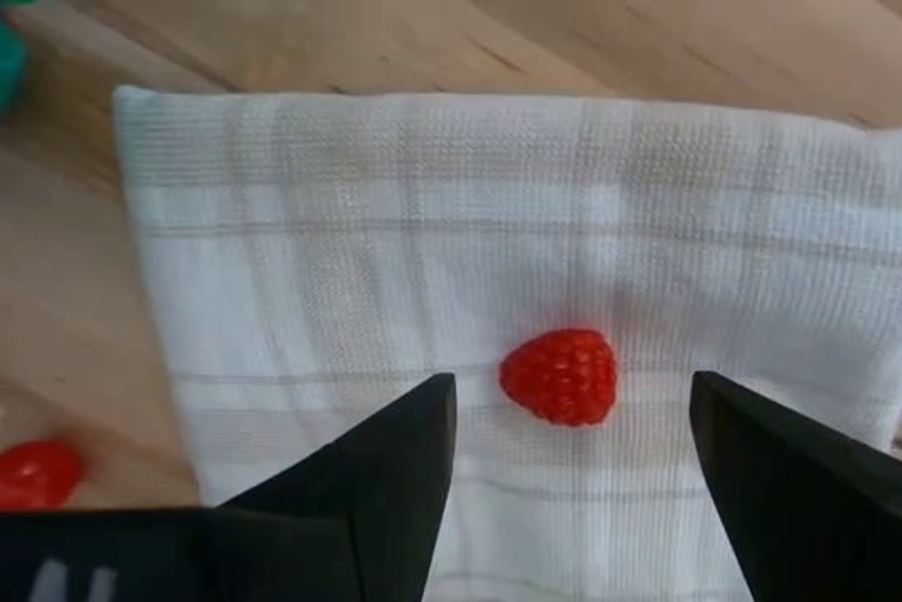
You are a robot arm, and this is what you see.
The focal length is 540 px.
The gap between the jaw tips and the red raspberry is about 1.6 centimeters.
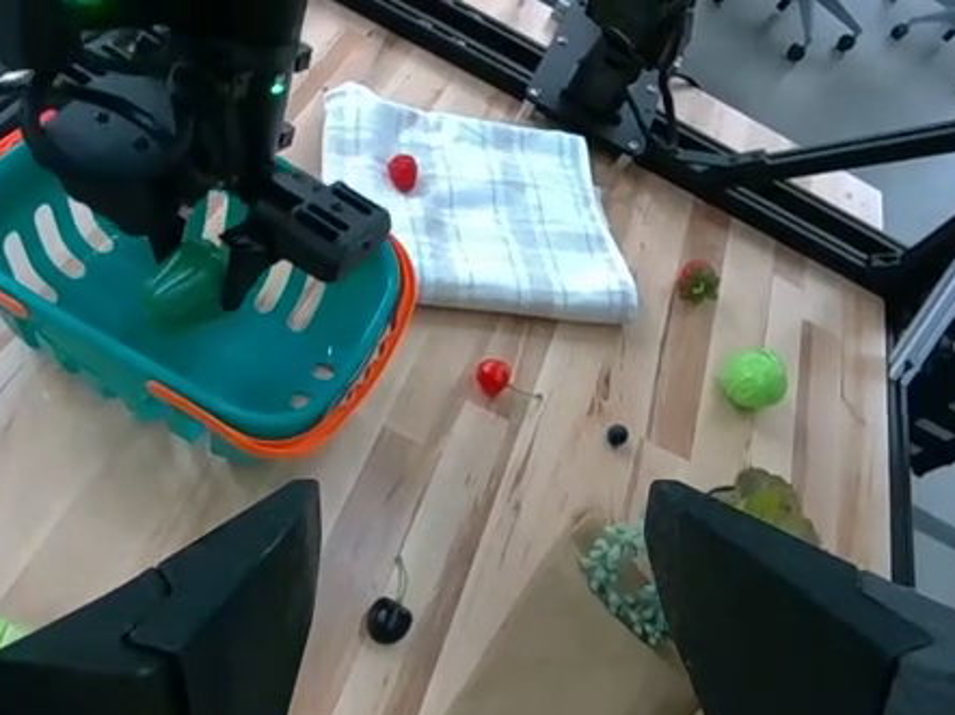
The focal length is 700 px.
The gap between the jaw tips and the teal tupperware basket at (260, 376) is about 36.7 centimeters.
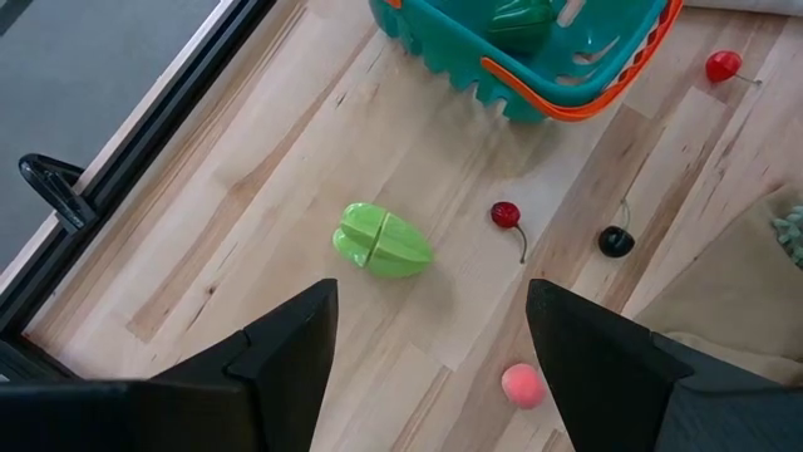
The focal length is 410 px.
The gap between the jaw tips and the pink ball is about 23.4 centimeters.
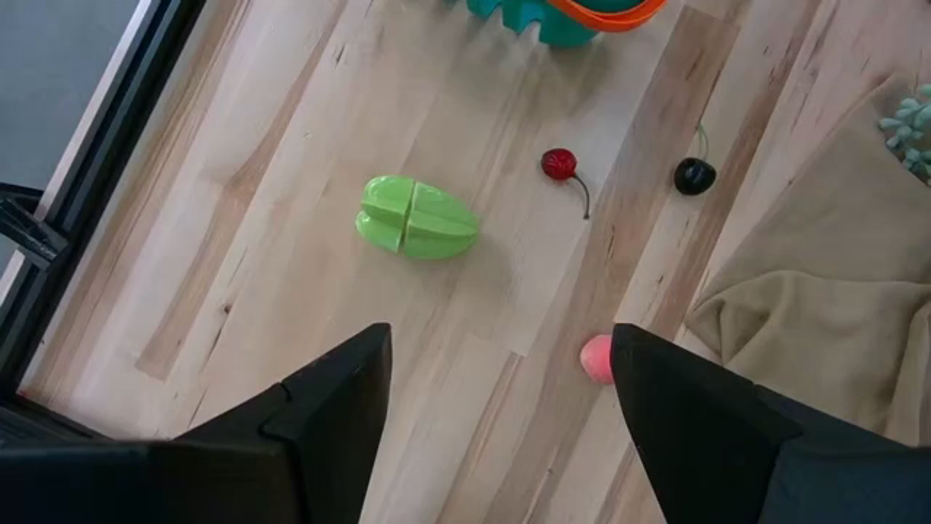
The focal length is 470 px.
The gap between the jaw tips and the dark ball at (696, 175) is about 25.8 centimeters.
